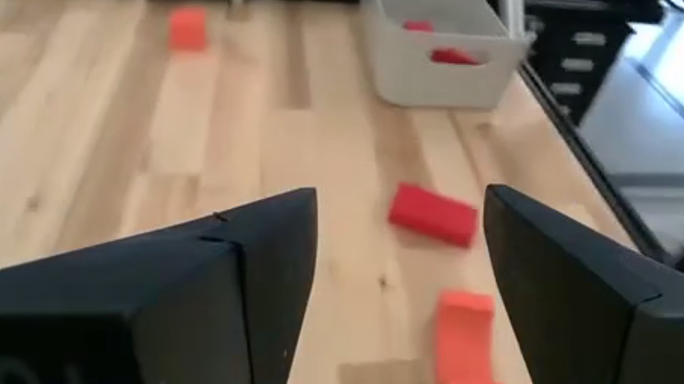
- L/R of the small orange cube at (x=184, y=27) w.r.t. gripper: left
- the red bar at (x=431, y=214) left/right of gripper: right
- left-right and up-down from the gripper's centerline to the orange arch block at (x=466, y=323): right 52mm; down 147mm
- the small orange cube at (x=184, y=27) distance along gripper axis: 391mm
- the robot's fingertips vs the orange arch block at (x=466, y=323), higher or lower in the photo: higher
